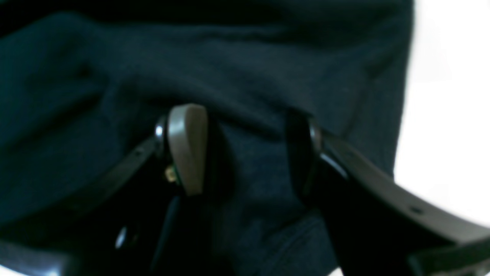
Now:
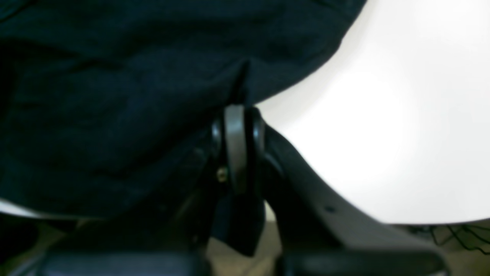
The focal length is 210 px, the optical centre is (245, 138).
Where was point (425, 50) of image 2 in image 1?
out of view
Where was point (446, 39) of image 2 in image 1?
out of view
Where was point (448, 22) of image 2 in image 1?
out of view
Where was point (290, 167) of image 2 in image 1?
on the gripper
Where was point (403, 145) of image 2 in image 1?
out of view
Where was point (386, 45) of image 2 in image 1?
out of view
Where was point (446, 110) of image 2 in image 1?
out of view
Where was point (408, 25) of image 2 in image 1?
out of view
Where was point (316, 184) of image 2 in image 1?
on the gripper
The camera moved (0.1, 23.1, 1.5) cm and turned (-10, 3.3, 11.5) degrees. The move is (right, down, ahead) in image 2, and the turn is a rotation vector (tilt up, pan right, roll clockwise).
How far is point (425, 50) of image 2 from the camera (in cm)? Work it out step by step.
Same point in image 1: out of view, so can't triangulate
Estimated depth ≈ 12.2 cm
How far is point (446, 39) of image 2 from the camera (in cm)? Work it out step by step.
Same point in image 1: out of view, so can't triangulate
Estimated depth ≈ 12.2 cm
